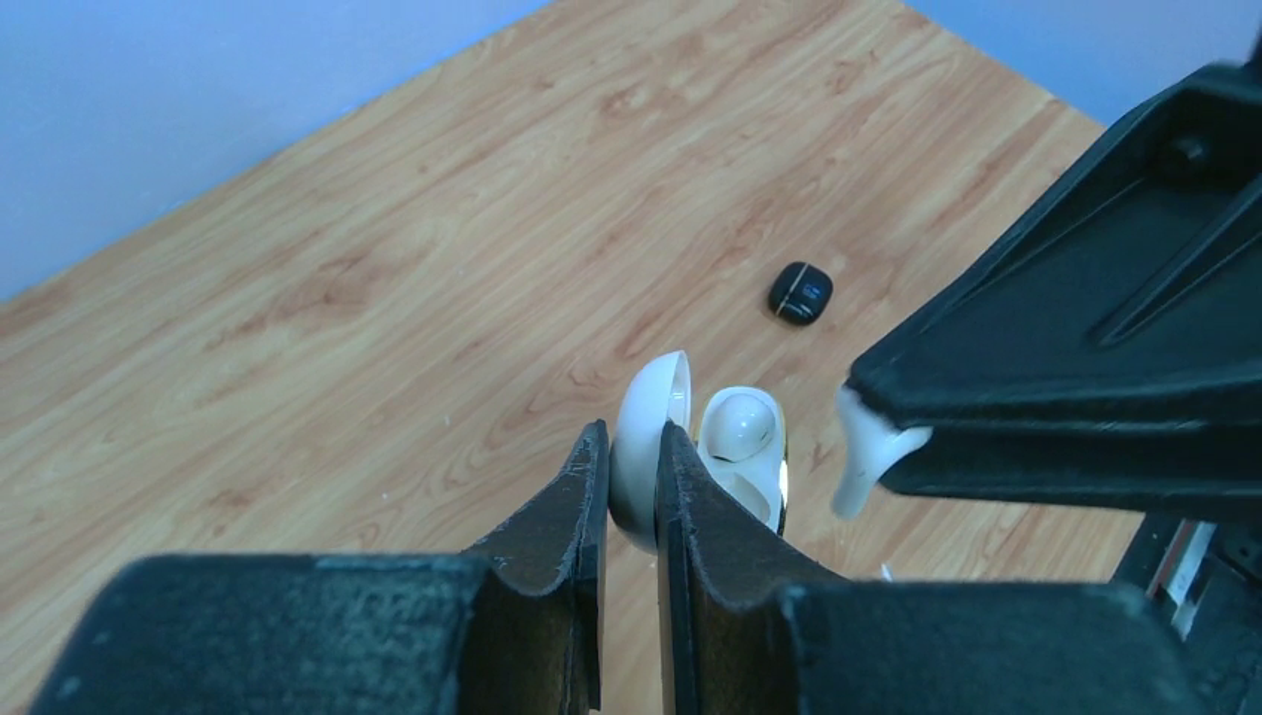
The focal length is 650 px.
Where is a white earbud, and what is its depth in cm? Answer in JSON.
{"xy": [743, 428], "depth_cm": 15.5}
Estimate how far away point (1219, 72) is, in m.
0.11
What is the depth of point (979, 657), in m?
0.03
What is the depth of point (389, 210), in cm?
53.1
